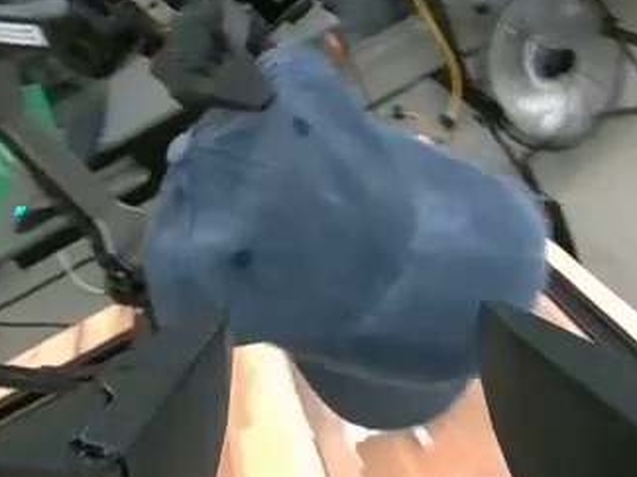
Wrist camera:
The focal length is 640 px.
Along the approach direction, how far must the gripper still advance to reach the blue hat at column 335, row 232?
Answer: 18.3 cm.
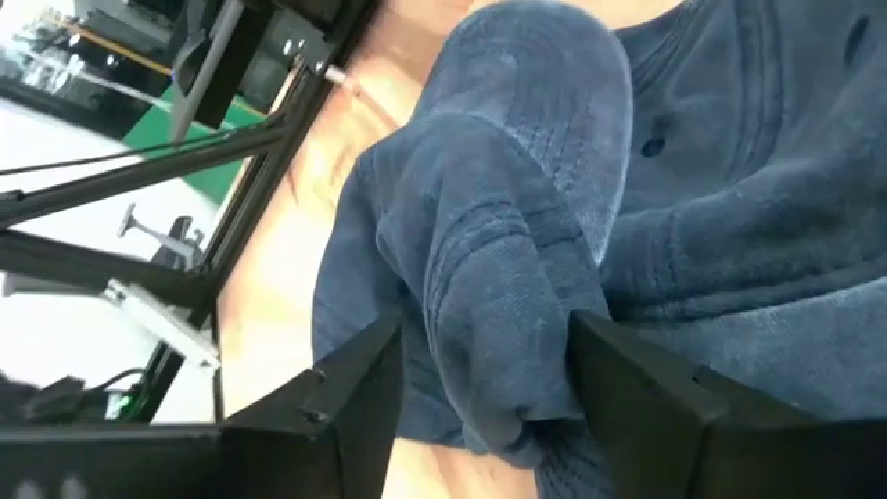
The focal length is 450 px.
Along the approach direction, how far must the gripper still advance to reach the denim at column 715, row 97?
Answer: 6.6 cm.
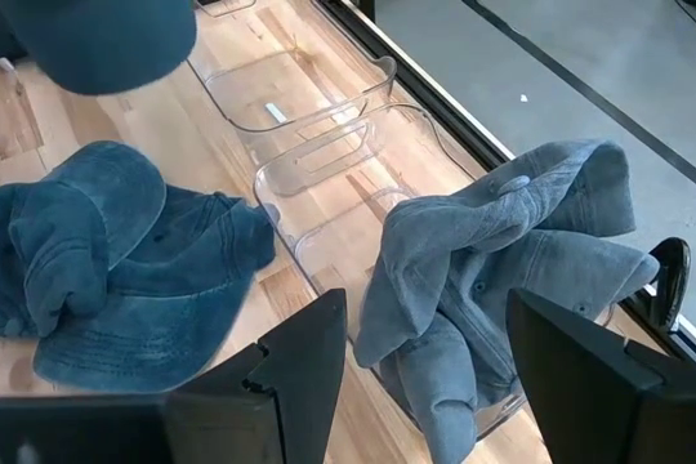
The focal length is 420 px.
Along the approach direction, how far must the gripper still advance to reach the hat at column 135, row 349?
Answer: 17.3 cm.
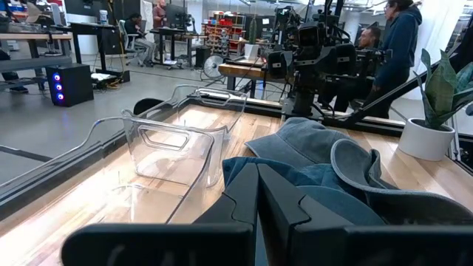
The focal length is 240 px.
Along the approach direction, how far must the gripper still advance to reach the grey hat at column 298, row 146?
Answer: 32.2 cm.
